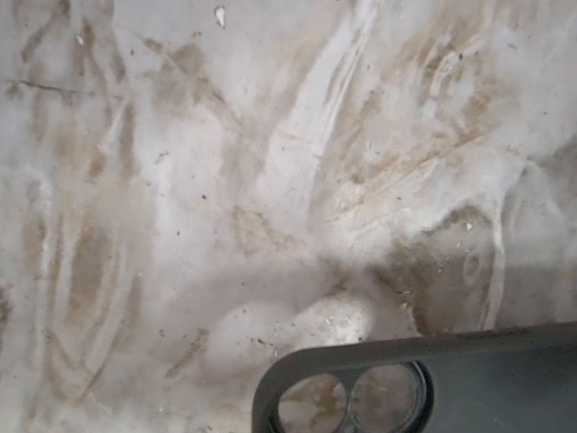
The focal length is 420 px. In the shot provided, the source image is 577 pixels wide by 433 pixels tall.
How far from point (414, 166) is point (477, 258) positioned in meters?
0.030

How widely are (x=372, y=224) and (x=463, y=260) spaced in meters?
0.028

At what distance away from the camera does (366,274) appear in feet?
0.391

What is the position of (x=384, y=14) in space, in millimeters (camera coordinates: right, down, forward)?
(24, -46, 114)

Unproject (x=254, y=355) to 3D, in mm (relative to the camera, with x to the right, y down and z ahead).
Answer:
(-10, 39, 119)

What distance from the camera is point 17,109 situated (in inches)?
4.35

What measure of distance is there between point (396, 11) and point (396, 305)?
0.072 m

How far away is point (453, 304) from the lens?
0.397 ft

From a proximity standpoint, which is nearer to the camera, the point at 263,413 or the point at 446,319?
the point at 263,413

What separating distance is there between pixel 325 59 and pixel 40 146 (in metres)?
0.079

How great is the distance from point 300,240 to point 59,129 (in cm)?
7.1

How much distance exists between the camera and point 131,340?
117 mm

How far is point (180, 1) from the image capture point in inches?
4.38

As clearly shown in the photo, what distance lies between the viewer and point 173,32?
112 millimetres

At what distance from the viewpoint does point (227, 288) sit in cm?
11.7

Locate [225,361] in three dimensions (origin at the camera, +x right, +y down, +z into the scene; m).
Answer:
(-0.019, 0.041, 0.119)

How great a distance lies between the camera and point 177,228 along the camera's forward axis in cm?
11.5

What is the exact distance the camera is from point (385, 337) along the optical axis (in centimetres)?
12.1

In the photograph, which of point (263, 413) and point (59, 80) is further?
point (59, 80)

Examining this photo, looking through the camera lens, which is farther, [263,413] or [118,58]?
[118,58]

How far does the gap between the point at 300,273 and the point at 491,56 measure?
0.235 ft
